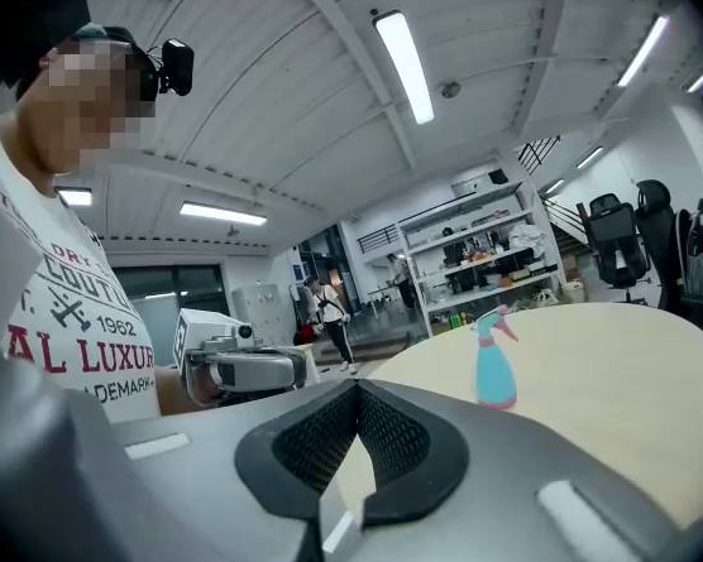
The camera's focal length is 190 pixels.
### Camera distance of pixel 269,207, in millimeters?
2954

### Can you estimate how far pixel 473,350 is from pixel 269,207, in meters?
3.318

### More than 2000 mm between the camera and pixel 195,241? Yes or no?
yes

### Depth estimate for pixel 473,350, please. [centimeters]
60.0

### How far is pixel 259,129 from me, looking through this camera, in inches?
59.5

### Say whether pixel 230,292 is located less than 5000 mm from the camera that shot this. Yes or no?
yes

